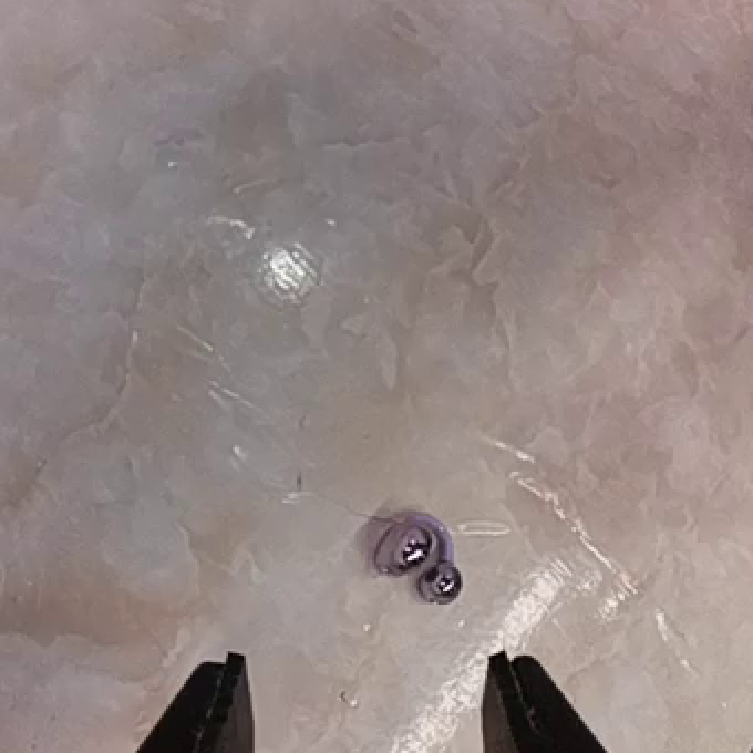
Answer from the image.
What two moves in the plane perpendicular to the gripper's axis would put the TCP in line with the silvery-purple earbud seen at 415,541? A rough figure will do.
Right 1 inch and down 3 inches.
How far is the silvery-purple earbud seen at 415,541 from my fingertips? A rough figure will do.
Around 6 inches.
